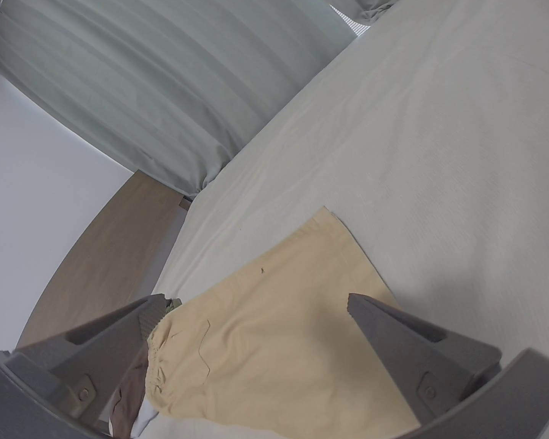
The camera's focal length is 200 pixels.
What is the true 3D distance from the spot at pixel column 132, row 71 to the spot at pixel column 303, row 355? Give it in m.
They're about 1.299 m apart.
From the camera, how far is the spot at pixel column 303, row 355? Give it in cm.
It's roughly 16.7 cm from the lens.
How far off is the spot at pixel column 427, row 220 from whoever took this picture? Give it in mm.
About 164 mm.
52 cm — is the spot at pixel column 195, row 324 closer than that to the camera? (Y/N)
Y
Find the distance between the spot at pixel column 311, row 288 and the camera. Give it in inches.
It's 8.8 in away.
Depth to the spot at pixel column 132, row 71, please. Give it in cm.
I'd estimate 70.0 cm.
